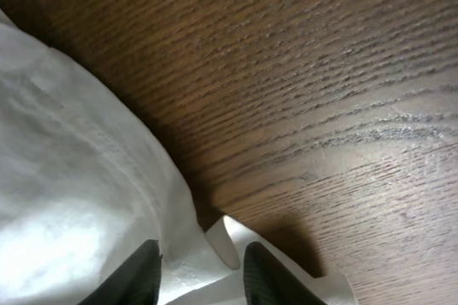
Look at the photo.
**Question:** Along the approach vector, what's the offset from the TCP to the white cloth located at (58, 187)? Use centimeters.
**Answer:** 2.2 centimeters from the fingertips.

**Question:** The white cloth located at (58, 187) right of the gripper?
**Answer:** no

